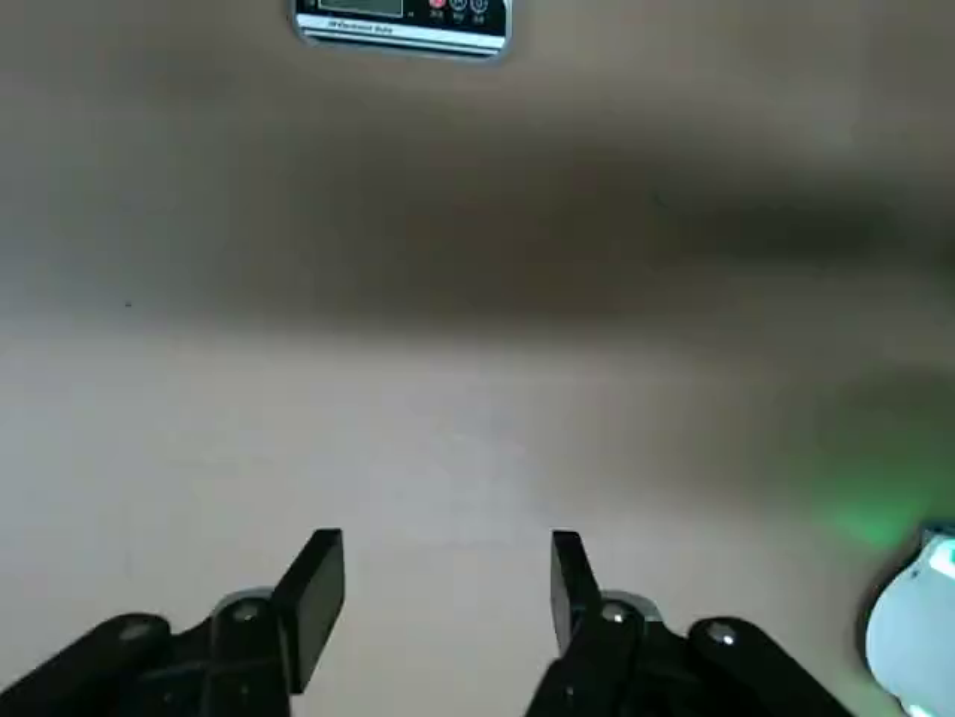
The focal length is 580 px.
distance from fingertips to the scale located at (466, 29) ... 37 cm
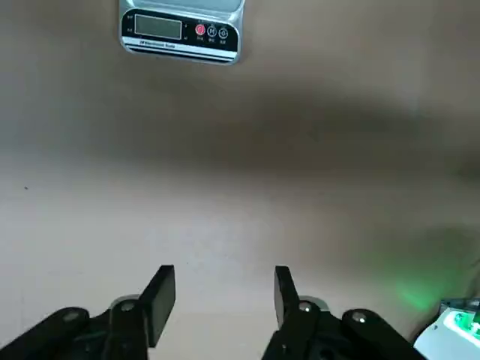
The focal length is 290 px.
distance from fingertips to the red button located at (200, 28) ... 32 cm
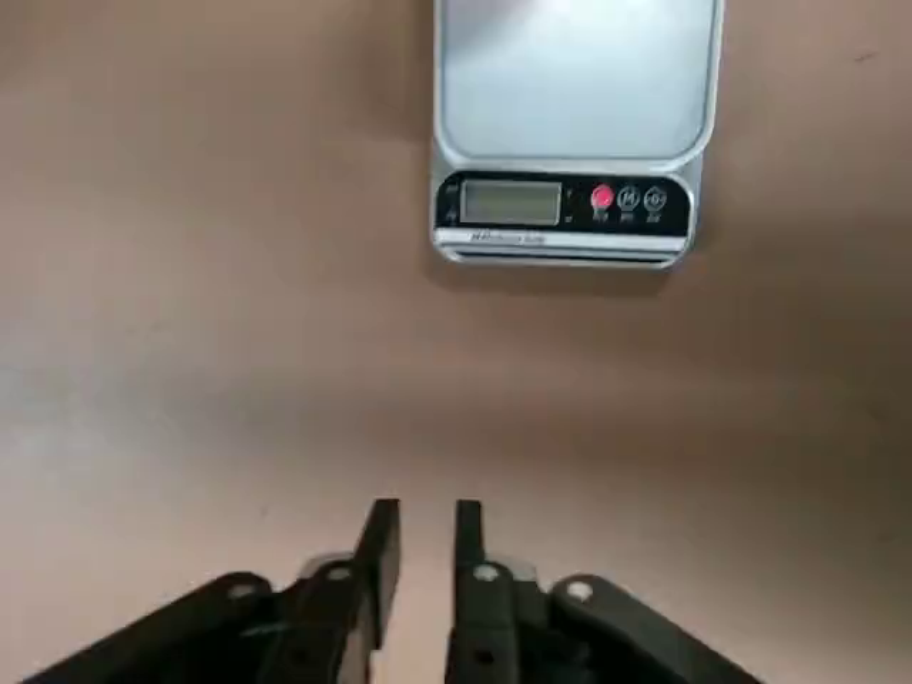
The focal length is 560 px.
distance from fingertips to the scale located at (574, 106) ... 23 cm
